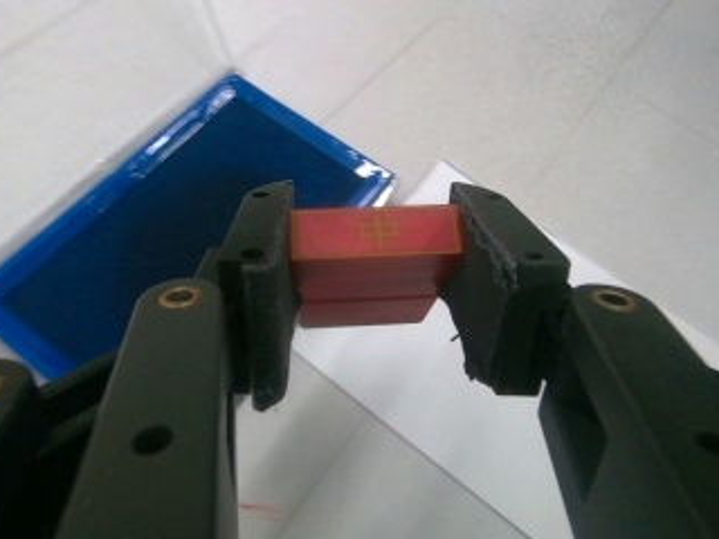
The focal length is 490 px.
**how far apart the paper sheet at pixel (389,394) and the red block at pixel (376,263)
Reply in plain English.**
The distance is about 8.4 centimeters.

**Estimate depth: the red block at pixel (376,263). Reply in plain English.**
About 10.0 centimeters.

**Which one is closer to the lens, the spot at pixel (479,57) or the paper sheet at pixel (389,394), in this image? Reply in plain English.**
the paper sheet at pixel (389,394)

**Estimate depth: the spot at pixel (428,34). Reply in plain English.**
Close to 25.5 centimeters.

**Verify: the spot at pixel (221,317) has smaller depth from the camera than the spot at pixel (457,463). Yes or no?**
yes

